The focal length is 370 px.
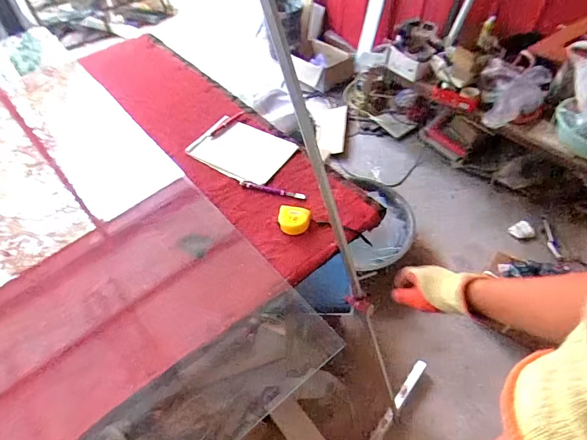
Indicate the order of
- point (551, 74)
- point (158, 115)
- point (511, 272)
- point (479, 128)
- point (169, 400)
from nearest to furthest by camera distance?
point (158, 115), point (169, 400), point (511, 272), point (551, 74), point (479, 128)

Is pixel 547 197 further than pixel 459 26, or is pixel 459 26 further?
pixel 459 26

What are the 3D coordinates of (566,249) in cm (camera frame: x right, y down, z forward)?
(141.5, 15.3, 193.4)

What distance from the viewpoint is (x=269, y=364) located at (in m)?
1.41

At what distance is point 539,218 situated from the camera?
2054mm

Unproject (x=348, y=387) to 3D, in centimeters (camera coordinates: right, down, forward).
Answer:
(21.8, 66.7, 148.5)

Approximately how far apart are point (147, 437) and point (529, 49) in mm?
2718

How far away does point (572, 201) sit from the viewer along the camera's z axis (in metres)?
2.08

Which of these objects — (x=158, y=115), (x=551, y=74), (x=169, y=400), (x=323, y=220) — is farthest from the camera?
(x=551, y=74)

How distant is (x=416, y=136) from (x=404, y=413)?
1993 millimetres

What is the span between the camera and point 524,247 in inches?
78.34

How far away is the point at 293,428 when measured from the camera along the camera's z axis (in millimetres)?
1363

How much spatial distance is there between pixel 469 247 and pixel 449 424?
971 mm

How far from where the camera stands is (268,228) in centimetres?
88.1

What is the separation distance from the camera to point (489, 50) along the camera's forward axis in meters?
2.23

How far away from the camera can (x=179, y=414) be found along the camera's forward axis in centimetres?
128.0

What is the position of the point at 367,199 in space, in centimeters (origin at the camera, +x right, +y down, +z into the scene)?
(18.3, -5.2, 92.7)

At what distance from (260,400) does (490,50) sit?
7.520 feet

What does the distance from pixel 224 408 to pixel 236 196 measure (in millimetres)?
829

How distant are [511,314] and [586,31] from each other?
7.799 feet

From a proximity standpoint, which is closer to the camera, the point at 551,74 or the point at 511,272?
the point at 511,272

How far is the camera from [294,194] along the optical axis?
0.95 m

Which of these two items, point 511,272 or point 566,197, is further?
point 566,197
